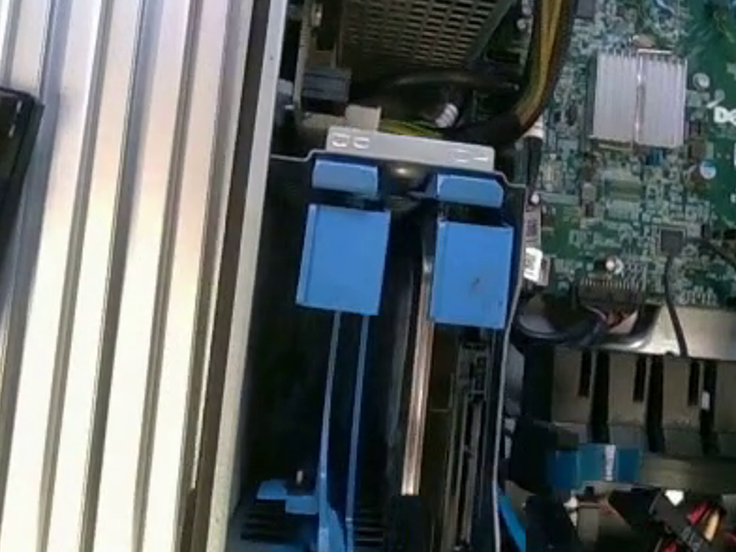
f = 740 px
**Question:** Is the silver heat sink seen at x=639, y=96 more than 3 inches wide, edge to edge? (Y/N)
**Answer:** N

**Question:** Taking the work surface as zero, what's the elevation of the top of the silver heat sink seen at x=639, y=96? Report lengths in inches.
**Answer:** approximately 1.7 inches

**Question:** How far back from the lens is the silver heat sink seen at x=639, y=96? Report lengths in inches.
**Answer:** approximately 13.1 inches

